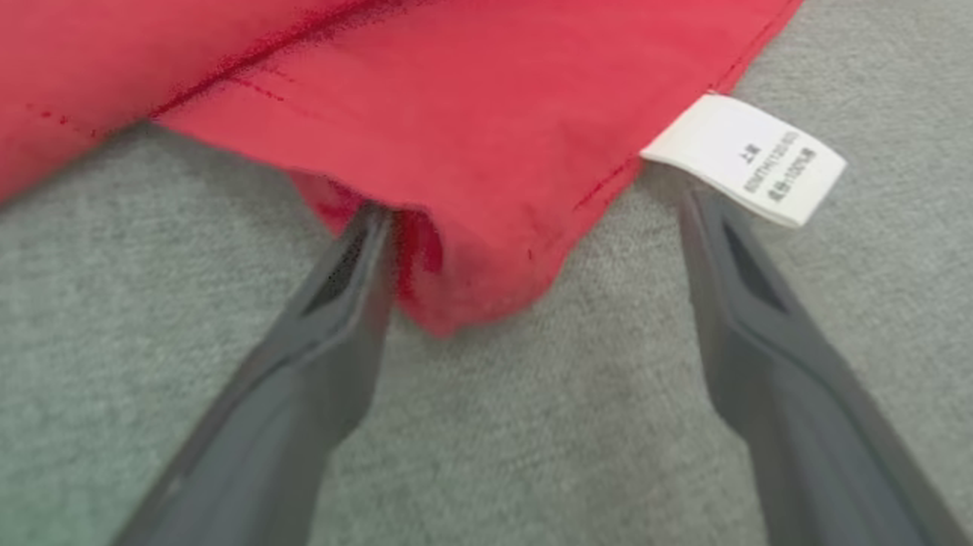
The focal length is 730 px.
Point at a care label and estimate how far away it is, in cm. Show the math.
Location: (744, 159)
Endpoints: (675, 120), (825, 195)
Size in pixels = sqrt((825 - 675)**2 + (195 - 120)**2) = 168 px
True size ~ 3.2 cm
Distance from the camera = focal length * true size / size in pixels = 730 * 3.2 / 168 = 13.9 cm
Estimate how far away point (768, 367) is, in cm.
7.7
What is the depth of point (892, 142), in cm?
19.4
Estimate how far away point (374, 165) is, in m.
0.109
